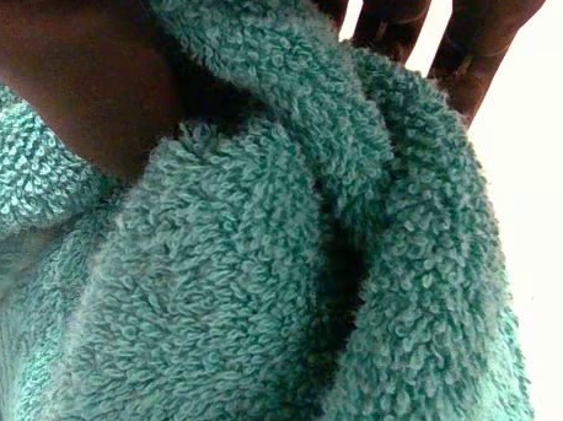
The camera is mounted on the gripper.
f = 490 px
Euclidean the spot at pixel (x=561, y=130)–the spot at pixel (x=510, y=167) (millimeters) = 63
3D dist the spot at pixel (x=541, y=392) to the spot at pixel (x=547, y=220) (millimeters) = 220
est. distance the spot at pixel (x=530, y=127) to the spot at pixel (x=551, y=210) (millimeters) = 98
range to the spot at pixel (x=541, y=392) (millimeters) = 428
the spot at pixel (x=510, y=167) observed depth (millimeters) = 576
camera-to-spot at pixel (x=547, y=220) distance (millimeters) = 571
